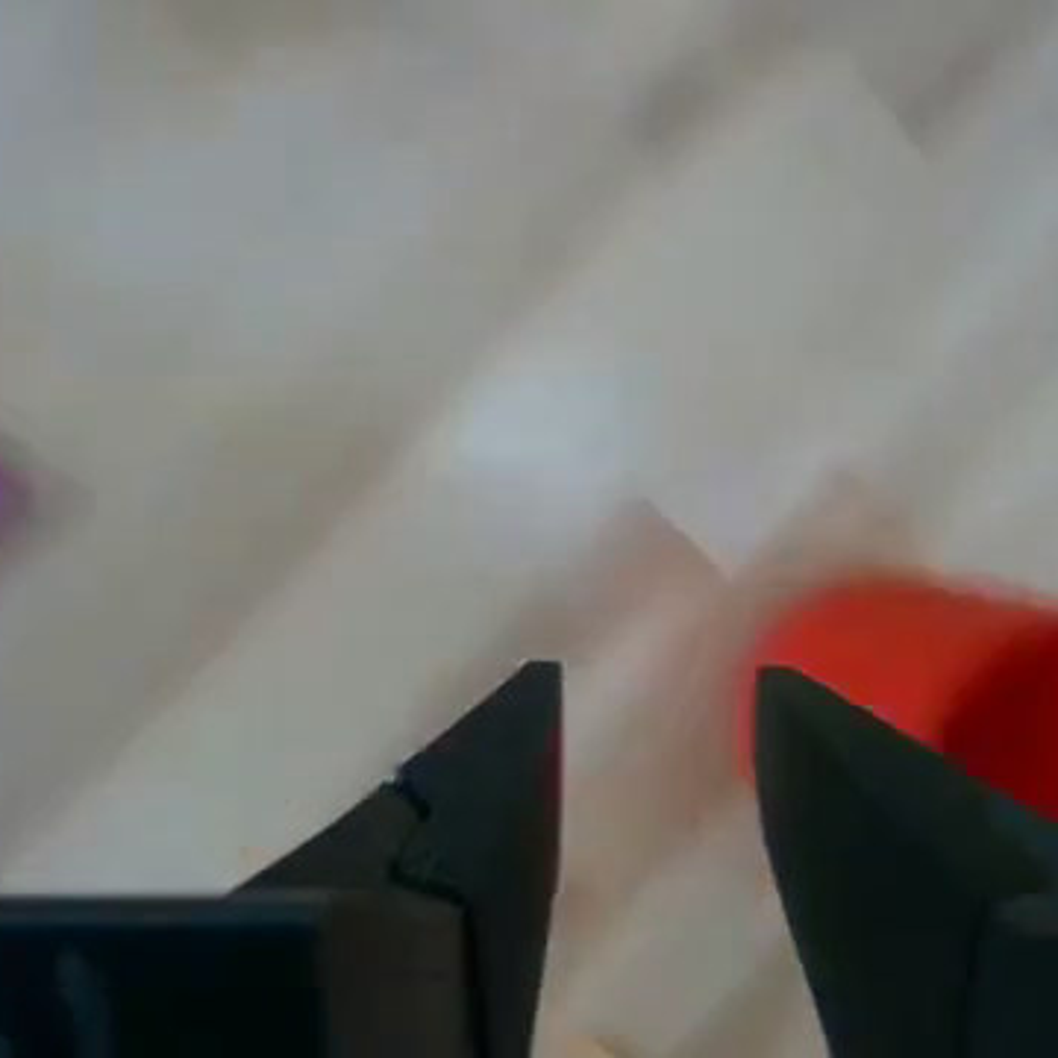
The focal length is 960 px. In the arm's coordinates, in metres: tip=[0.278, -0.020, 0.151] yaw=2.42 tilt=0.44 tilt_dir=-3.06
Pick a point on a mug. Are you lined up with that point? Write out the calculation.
Mug: pixel (1035, 721)
Spot straight below the gripper: (440, 590)
Error right in the picture ~ 0.154 m
Error up in the picture ~ -0.035 m
Picture right, in the arm's axes = (cos(yaw), sin(yaw)) = (cos(2.42), sin(2.42)) = (-0.751, 0.661)
Picture up, in the arm's axes = (-sin(yaw), cos(yaw)) = (-0.661, -0.751)
Move = error right * picture right + error up * picture up = 0.154 * (-0.751, 0.661) + (-0.035) * (-0.661, -0.751) = (-0.093, 0.128) m
Goal = tip + move = (0.278, -0.020) + (-0.093, 0.128) = (0.185, 0.108) m
Length of the move = sqrt((-0.093)**2 + 0.128**2) = 0.158 m
Lined up (within 0.02 m)? 0.158 >= 0.02, so no
